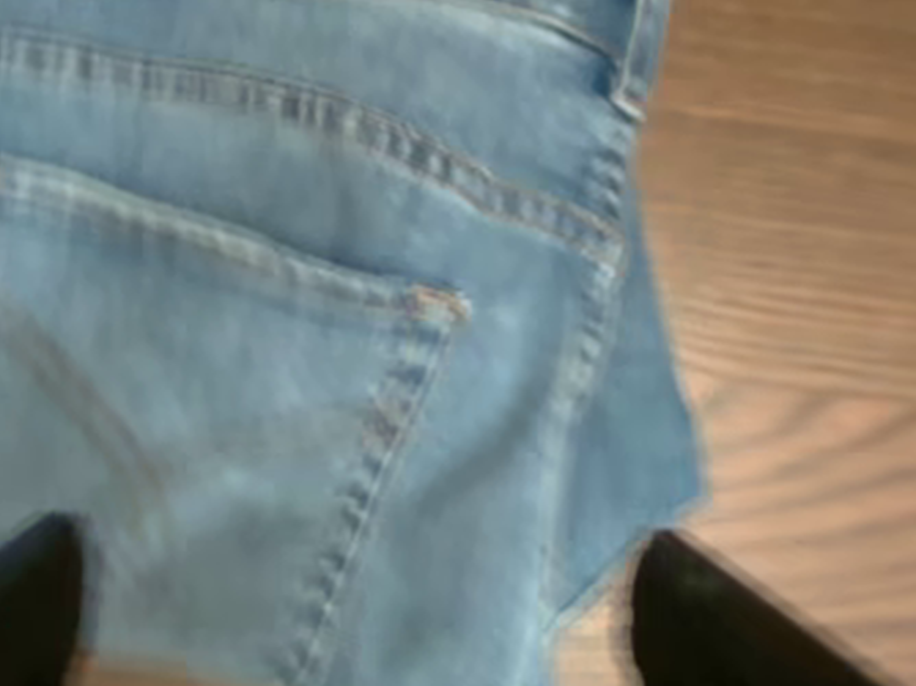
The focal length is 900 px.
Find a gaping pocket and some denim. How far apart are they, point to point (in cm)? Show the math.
Gaping pocket: pixel (163, 380), depth: about 28.0 cm
Denim: pixel (242, 316), depth: about 28.5 cm
Gap in the image plane: about 3.1 cm
Depth gap = 28.5 - 28.0 = 0.5 cm
Straight-line distance = sqrt(gap in the image plane^2 + depth gap^2) = sqrt(3.1^2 + 0.5^2) = 3.1 cm
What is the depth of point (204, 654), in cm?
26.3
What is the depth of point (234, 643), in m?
0.26
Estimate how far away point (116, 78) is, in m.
0.30
